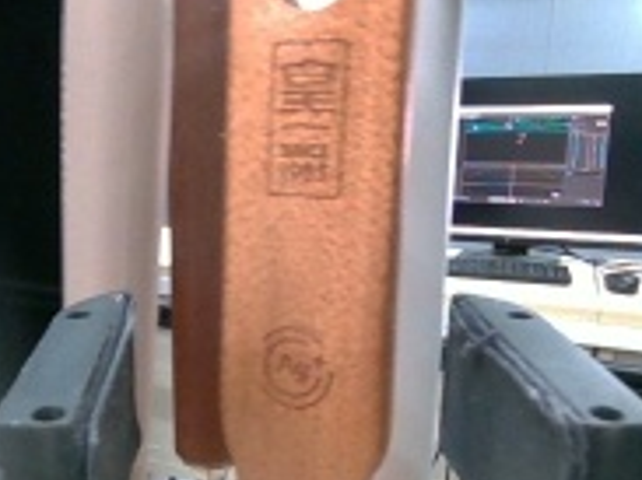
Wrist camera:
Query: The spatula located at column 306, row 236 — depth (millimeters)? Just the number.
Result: 90
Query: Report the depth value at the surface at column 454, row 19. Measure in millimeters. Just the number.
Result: 138
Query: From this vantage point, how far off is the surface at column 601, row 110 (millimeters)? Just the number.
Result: 1617
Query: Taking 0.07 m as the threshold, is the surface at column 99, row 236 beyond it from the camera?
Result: Yes
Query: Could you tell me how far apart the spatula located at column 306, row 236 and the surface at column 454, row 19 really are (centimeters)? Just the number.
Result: 6.5
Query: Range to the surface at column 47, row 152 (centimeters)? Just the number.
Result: 127.2
